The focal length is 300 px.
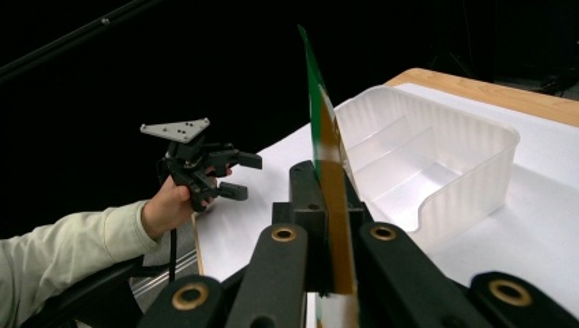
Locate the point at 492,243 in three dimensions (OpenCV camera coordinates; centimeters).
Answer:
(20.8, 8.0, 29.9)

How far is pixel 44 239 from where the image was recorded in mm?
464

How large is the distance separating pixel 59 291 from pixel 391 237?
0.595 m

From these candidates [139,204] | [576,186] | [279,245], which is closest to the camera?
[279,245]

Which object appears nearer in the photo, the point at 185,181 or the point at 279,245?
the point at 279,245

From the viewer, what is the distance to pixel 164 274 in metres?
1.485

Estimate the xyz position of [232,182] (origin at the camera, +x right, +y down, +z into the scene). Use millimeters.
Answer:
(-109, 34, 583)

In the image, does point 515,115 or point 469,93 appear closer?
point 515,115

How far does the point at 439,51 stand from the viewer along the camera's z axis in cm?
141.9

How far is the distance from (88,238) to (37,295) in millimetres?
109

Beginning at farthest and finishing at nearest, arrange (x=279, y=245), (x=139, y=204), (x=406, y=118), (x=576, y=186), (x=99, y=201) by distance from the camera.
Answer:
(x=99, y=201) → (x=139, y=204) → (x=406, y=118) → (x=576, y=186) → (x=279, y=245)

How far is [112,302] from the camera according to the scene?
1.659 ft

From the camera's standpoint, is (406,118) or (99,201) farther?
(99,201)

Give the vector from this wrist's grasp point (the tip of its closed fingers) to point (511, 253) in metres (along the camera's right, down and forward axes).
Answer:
(0.208, 0.078, 0.174)

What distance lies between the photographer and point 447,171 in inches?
15.53

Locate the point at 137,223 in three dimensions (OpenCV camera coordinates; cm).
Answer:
(-23.9, 9.3, 46.8)

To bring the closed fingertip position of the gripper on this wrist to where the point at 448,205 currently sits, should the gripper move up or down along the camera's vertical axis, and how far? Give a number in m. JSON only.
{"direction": "down", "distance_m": 0.030}

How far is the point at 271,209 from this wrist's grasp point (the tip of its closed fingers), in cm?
37.4

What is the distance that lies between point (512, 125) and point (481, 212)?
18.3cm

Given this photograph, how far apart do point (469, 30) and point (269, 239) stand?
1.707 metres

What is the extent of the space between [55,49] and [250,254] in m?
0.992

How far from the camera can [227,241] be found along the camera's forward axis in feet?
1.509

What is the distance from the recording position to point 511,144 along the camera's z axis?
28.0cm

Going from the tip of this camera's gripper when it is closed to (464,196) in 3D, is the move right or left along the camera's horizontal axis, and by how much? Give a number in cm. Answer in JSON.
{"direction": "right", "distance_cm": 15.9}

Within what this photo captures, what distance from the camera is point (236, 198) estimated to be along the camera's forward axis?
42.1cm

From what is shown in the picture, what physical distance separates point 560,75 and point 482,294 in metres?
1.825

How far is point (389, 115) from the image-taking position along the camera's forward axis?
0.456 metres
